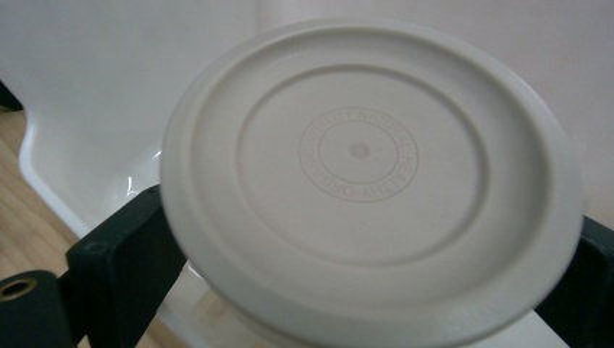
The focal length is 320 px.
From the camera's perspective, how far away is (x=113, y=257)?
0.199 ft

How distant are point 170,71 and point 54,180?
74 millimetres

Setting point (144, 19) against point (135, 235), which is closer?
point (135, 235)

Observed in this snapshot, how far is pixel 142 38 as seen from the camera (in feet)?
0.459

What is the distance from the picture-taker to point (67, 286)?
0.197ft

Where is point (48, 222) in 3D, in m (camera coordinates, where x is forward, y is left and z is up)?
(0.153, 0.127, -0.024)

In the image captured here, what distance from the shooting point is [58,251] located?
0.145m

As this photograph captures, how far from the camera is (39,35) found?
10.6 centimetres

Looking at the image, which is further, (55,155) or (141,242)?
(55,155)

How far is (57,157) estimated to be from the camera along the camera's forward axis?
0.120m

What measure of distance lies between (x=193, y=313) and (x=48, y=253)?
7.8cm

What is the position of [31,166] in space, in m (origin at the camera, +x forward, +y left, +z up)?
(0.107, 0.095, 0.003)

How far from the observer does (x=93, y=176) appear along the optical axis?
0.143 meters

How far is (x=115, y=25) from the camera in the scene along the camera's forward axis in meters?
0.127

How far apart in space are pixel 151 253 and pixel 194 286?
0.201 ft

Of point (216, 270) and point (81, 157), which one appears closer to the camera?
point (216, 270)

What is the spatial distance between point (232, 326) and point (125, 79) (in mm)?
117

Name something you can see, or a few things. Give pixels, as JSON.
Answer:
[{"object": "round off-white plastic lid", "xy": [362, 174]}]
